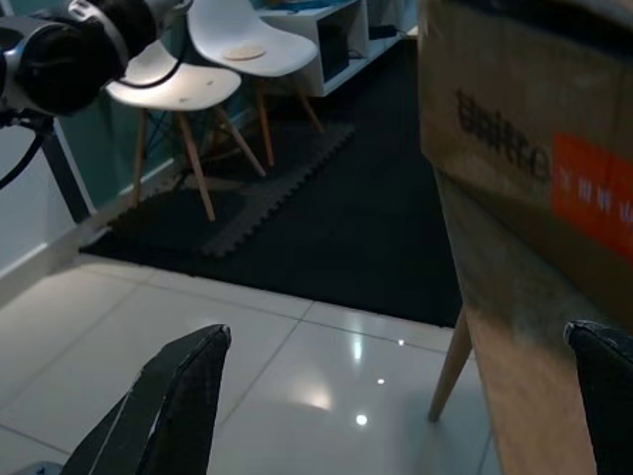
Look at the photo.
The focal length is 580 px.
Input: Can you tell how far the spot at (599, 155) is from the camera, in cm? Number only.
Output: 32.2
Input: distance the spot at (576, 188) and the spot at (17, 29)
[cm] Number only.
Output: 37.6
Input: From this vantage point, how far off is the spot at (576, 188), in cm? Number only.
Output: 34.9
